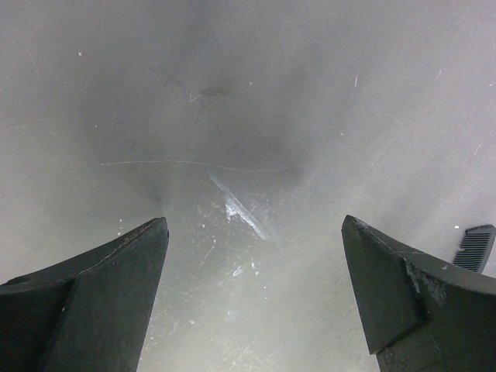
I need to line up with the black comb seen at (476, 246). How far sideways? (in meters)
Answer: 0.176 meters to the right, more or less.
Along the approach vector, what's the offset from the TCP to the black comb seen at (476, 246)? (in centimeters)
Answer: 3.7 centimeters.
